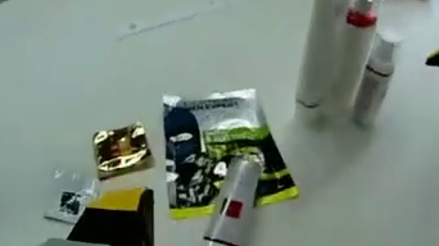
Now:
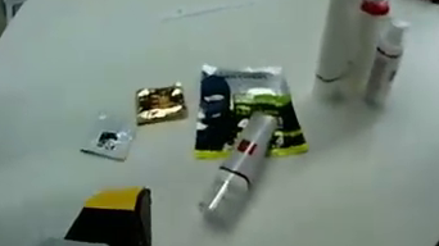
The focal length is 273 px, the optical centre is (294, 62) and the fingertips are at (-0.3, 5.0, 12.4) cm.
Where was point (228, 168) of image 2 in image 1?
[213, 239]
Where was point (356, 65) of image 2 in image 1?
[341, 84]
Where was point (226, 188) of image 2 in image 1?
out of view
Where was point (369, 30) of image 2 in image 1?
[356, 45]
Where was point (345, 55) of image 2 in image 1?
[331, 76]
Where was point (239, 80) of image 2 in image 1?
[207, 110]
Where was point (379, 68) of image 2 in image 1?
[369, 88]
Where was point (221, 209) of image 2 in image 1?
out of view
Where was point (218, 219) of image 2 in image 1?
out of view
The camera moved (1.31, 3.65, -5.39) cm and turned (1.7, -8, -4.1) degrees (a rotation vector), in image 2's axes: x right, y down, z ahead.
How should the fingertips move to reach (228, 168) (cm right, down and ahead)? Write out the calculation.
In image 1: (213, 239)
Lens distortion: too large to triangulate
Depth ≈ 21.7 cm
Right of the camera ≈ -5.7 cm
Down from the camera ≈ 9.1 cm
From the fingertips = (right, down, depth) − fingertips = (-5.7, 9.1, 21.7) − (-0.3, 5.0, 12.4) = (-5.4, 4.1, 9.3) cm
Between the fingers? no
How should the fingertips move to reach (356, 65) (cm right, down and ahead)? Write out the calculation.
In image 1: (341, 84)
Lens distortion: small
Corrected for the turn = (341, 84) rotated by (-1.7, 8, 4.1) degrees = (380, 98)
Parallax in y = 98 − 65 = 33 px
Pixels from centre = 98 − 62 = 36 px
Depth = (focal length × move down − pixels from centre × move ahead) / parallax = (273 × 3.65 − 36 × (-5.39)) / 33 = (996.45 − (-194.04)) / 33 = 1190.49 / 33 = 36.1 cm
Right of the camera = (x − centre x) × depth / focal length = (356 − 294) × 36.1 / 273 = 8.2 cm
Down from the camera = (y − centre y) × depth / focal length = (65 − 62) × 36.1 / 273 = 0.4 cm
From the fingertips = (right, down, depth) − fingertips = (8.2, 0.4, 36.1) − (-0.3, 5.0, 12.4) = (8.5, -4.6, 23.7) cm
Between the fingers? no
